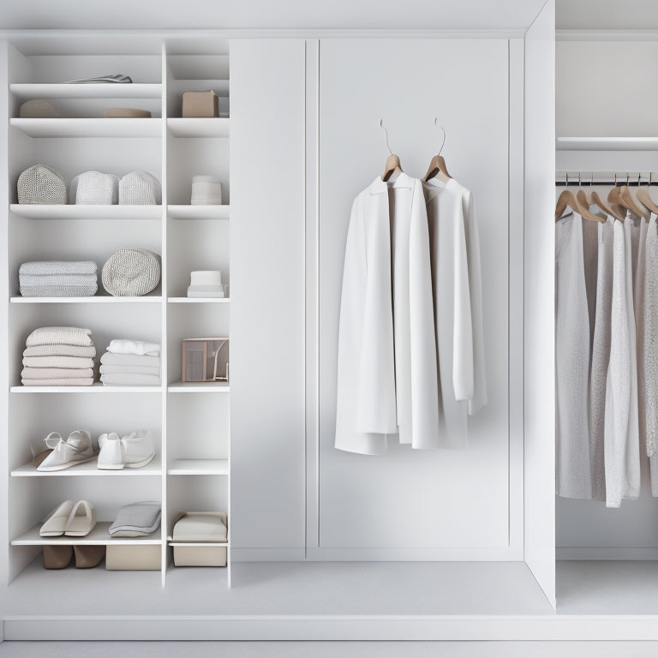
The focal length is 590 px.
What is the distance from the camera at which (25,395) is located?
8.50 ft

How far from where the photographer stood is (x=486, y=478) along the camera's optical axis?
255 cm

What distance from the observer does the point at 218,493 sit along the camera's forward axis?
9.17ft

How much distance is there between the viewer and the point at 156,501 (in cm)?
280

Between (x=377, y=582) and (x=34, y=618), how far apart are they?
127cm

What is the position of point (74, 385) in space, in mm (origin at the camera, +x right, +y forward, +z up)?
(-1083, 2527, -239)

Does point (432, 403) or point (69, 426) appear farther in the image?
point (69, 426)

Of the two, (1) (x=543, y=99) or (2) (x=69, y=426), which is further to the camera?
(2) (x=69, y=426)

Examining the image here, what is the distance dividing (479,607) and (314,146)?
6.33 ft

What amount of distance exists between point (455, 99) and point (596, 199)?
2.36 ft

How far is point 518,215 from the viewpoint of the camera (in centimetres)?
253

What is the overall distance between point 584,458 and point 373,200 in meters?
1.27

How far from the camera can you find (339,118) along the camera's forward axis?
2.52m

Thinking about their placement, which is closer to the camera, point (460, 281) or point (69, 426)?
point (460, 281)

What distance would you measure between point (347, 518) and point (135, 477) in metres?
1.02

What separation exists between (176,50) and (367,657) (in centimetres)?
250

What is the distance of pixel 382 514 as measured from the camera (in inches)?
100

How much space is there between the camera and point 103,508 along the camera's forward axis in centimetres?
279

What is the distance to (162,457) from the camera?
7.95 feet

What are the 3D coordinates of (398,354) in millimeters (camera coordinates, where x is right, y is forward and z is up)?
(268, 2273, -97)

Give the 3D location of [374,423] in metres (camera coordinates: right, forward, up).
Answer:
(0.17, 2.24, -0.36)
